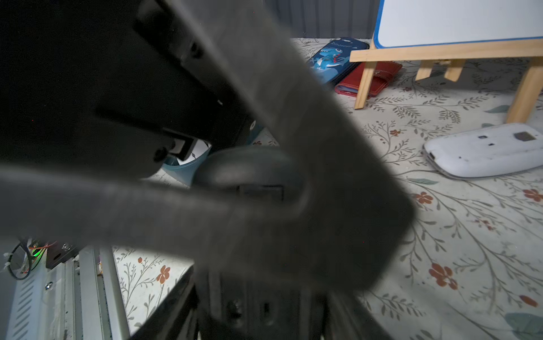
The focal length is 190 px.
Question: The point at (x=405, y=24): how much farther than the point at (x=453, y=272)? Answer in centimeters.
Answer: Approx. 7.9 cm.

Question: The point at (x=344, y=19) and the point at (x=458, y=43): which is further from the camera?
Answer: The point at (x=344, y=19).

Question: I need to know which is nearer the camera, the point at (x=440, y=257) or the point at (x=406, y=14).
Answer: The point at (x=440, y=257).

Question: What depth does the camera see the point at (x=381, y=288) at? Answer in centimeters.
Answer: Approx. 17.3 cm.

